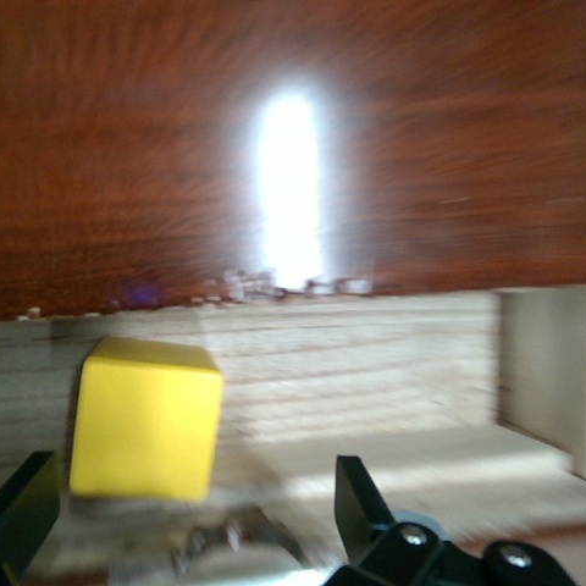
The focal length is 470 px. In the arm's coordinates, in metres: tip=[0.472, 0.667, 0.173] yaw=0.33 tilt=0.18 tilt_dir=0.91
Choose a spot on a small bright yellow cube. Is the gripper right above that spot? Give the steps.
Small bright yellow cube: at (149, 399)
Spot straight below the gripper: (195, 442)
Error right in the image ≈ -0.018 m
Error up in the image ≈ 0.019 m
Image right, in the arm's axes = (cos(yaw), sin(yaw)) = (cos(0.33), sin(0.33)) = (0.946, 0.324)
Image up, in the arm's axes = (-sin(yaw), cos(yaw)) = (-0.324, 0.946)
Move = error right × image right + error up × image up = -0.018 × (0.946, 0.324) + 0.019 × (-0.324, 0.946) = (-0.023, 0.012) m
Target = tip + move = (0.472, 0.667) + (-0.023, 0.012) = (0.449, 0.679) m
Length of the move = √((-0.023)² + 0.012²) = 0.026 m
Lined up (within 0.02 m)? 0.026 ≥ 0.02, so no
